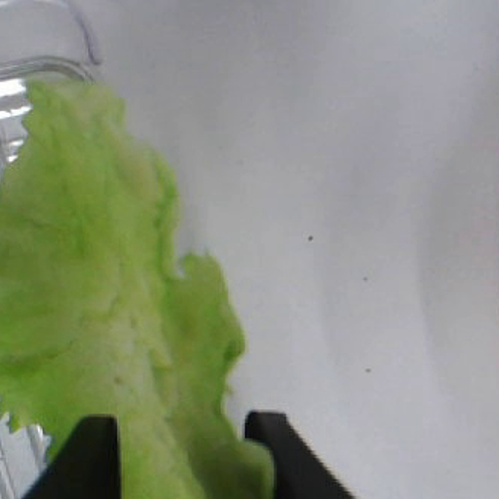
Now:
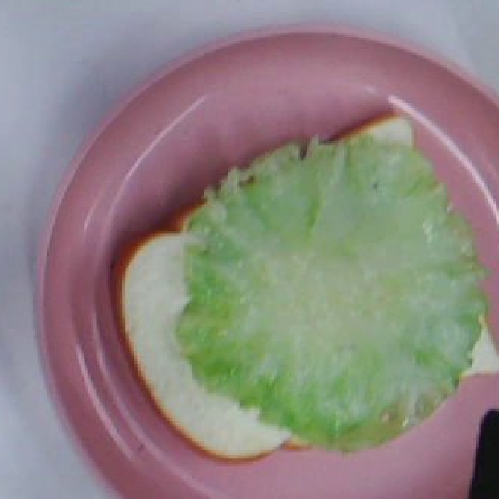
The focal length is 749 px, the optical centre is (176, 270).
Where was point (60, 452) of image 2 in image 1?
[472, 400]
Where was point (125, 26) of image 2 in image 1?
out of view
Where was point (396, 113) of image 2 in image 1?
out of view
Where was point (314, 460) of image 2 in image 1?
out of view
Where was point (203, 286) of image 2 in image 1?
out of view
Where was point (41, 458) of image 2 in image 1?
[446, 403]
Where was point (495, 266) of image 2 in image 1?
out of view
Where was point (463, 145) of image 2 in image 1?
out of view
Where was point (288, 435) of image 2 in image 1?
out of view
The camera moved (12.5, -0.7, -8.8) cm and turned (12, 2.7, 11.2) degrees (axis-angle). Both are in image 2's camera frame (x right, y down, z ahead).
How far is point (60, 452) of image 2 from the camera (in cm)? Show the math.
Match in image 1: (472, 400)
Lens distortion: small
With the camera's turn undone = (472, 400) rotated by (-12, -2.7, -11.2) degrees = (482, 505)
Shift in x = 482 - 60 = 422 px
Pixels from centre = 482 - 176 = 306 px
Depth = (focal length * move right - pixels from centre * move ahead) / shift = (749 * 12.5 - 306 * (-8.8)) / 422 = (9362.5 - (-2692.8)) / 422 = 12055.3 / 422 = 28.6 cm
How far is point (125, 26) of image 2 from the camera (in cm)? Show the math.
Match in image 1: out of view, so can't triangulate
Depth: about 29.0 cm
